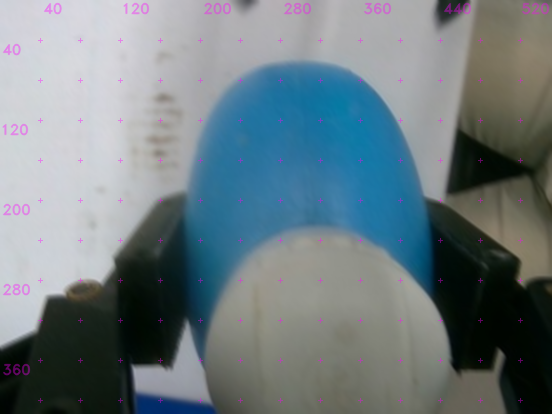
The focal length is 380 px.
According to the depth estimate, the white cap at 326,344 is 2.2 inches from the camera.
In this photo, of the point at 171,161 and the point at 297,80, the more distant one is the point at 171,161.
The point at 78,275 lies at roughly 12.7 inches from the camera.
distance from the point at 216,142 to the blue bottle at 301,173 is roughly 0.9 inches
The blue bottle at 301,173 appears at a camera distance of 3.0 inches.
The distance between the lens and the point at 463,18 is 11.6 inches.
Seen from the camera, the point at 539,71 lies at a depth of 16.3 inches.
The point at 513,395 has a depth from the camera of 2.9 inches.
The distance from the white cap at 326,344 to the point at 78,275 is 12.8 inches.
